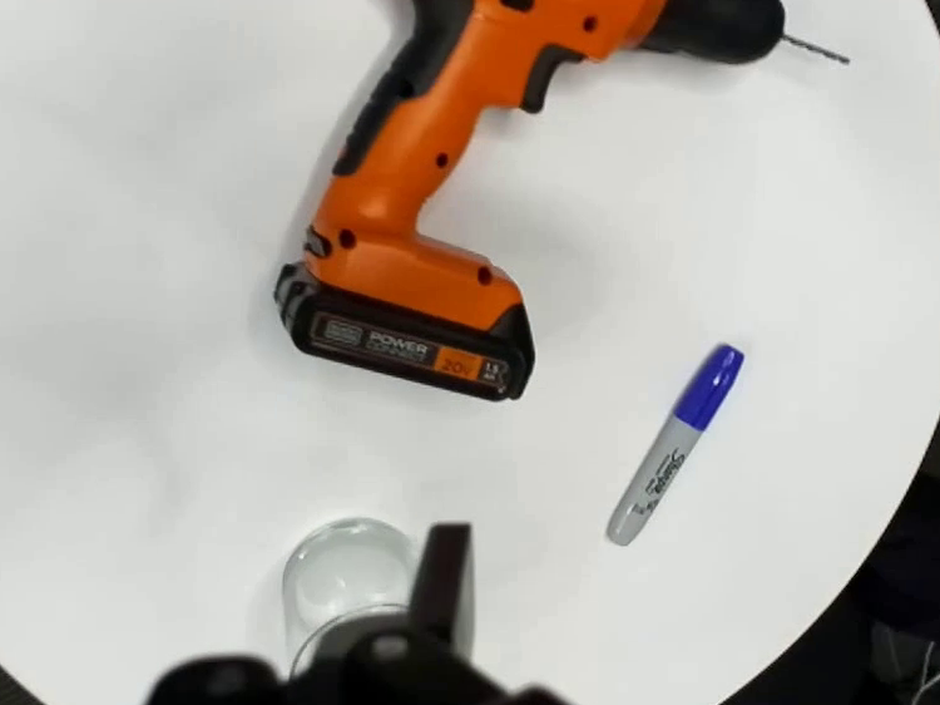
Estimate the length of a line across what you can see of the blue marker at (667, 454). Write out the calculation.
Physical span ≈ 13.4 cm
Opposite edges: (614, 541), (733, 347)
Span in pixels = √((733 − 614)² + (541 − 347)²) = 228 px
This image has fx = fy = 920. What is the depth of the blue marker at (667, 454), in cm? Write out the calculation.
Distance = focal length × physical span ÷ span in pixels = 920 × 13.4 ÷ 228 = 54.1 cm
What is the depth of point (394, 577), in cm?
49.2
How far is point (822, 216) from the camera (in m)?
0.51
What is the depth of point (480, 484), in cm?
52.1
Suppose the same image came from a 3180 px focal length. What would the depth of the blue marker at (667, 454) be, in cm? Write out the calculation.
Distance = focal length × physical span ÷ span in pixels = 3180 × 13.4 ÷ 228 = 186.9 cm
